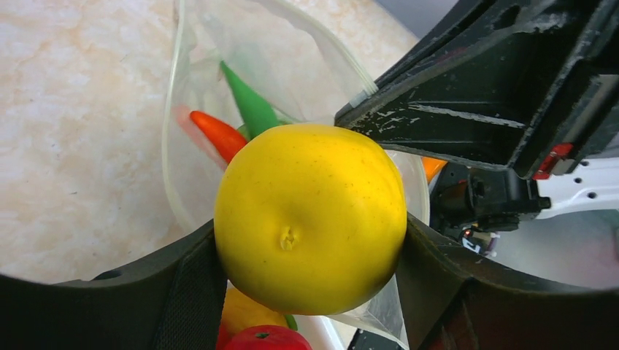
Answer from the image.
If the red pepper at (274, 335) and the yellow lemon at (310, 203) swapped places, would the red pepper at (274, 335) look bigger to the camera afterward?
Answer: yes
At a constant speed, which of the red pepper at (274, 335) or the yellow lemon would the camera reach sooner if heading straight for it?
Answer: the yellow lemon
